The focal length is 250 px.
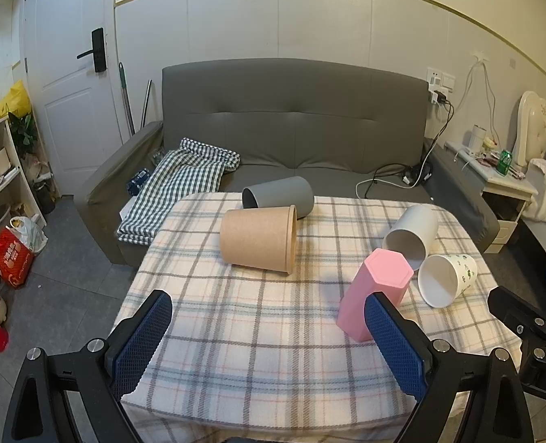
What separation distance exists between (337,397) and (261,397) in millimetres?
77

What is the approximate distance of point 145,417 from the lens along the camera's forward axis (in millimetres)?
177

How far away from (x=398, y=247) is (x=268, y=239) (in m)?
0.210

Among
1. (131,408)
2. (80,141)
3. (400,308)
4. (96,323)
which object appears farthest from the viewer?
(80,141)

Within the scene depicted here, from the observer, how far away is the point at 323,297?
0.992 ft

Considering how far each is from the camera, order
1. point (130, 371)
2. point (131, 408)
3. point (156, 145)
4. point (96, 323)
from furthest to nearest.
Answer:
1. point (156, 145)
2. point (96, 323)
3. point (131, 408)
4. point (130, 371)

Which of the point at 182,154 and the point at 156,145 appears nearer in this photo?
the point at 182,154

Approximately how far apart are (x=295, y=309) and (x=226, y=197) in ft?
0.874

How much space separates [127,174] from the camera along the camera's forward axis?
81.9 centimetres

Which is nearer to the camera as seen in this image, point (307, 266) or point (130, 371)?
point (130, 371)

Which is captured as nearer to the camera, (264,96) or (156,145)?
(264,96)

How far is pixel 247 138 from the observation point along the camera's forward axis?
0.984m

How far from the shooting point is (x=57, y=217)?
49.12 inches

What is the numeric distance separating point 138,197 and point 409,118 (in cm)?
109.9

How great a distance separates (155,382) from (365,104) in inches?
41.50

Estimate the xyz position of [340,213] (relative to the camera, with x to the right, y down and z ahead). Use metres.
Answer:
(0.124, -0.014, 0.445)

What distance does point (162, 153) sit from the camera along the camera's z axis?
99.2cm

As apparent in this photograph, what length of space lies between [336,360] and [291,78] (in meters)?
0.944

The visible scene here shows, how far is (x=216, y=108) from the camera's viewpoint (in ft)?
3.066

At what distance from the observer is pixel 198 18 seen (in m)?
0.777

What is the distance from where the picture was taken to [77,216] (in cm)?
125.1

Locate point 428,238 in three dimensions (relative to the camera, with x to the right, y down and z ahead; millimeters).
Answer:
(219, 24, 304)

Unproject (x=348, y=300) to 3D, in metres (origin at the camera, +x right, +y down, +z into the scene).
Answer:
(0.081, 0.084, 0.249)
